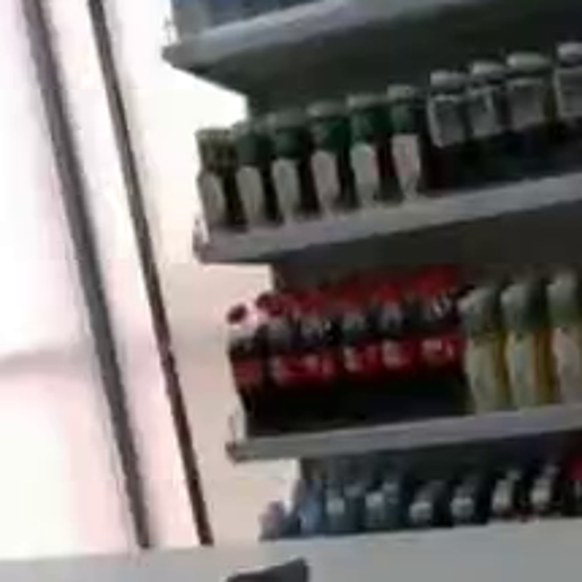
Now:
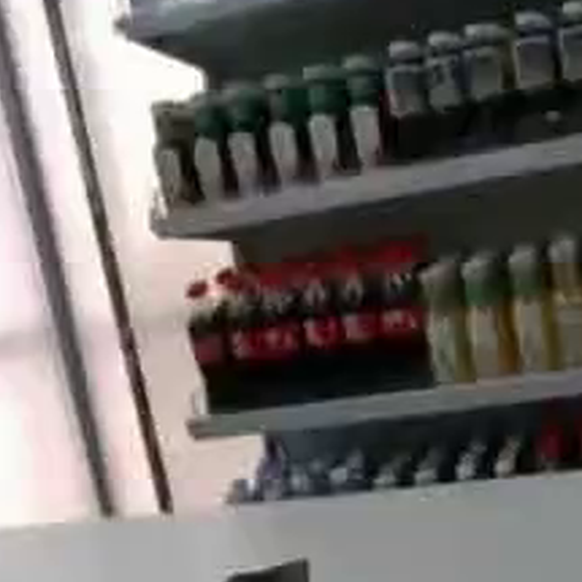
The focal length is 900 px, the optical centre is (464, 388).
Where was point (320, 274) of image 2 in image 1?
[359, 300]
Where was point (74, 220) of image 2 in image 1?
[117, 242]
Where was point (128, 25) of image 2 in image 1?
[175, 53]
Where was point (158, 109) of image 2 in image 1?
[202, 136]
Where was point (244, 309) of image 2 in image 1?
[284, 334]
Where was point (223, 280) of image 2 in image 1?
[262, 304]
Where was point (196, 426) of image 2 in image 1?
[234, 449]
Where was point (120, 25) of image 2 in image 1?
[167, 53]
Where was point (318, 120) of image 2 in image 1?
[359, 148]
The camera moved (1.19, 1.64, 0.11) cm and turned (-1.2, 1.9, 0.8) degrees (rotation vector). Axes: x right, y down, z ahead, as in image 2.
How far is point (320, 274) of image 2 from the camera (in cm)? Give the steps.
Same point in image 1: (359, 300)
Lens distortion: small
Without the rotation = (359, 300) rotated by (1.2, -1.9, -0.8) degrees = (327, 282)
Shift in y = 282 − 274 = 8 px, too small to triangulate
Depth ≈ 156.7 cm
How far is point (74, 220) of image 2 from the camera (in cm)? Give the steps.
Same point in image 1: (117, 242)
Lens distortion: small
Without the rotation = (117, 242) rotated by (1.2, -1.9, -0.8) degrees = (79, 226)
Shift in y = 226 − 220 = 6 px, too small to triangulate
Depth ≈ 228.3 cm
